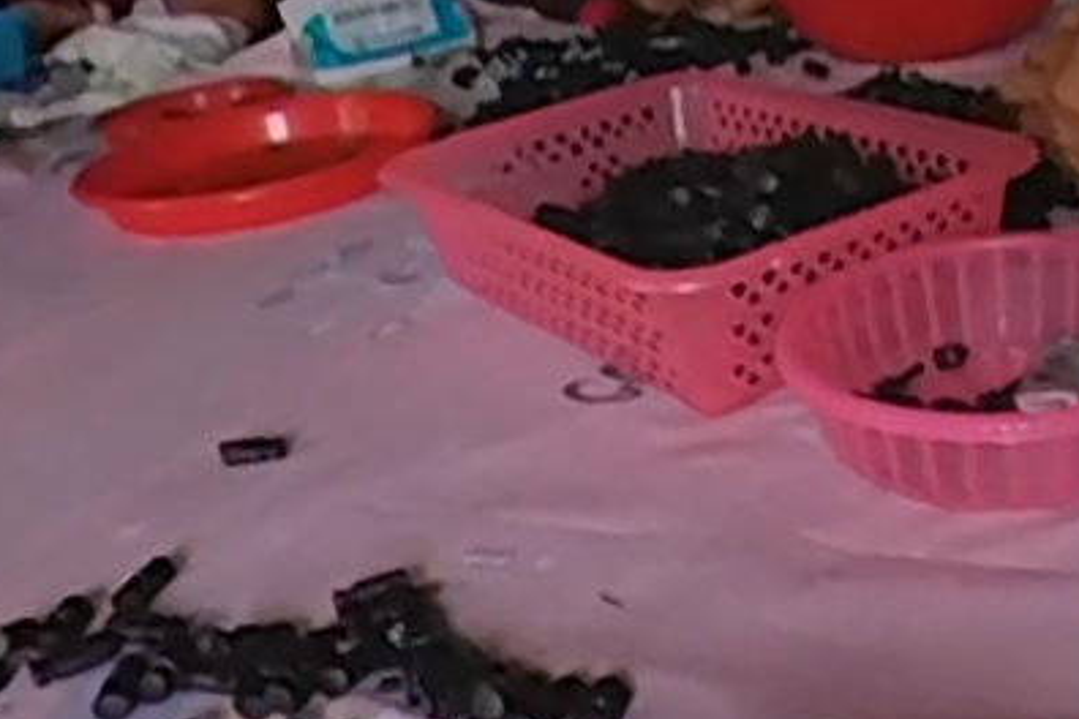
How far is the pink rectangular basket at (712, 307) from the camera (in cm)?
79.4
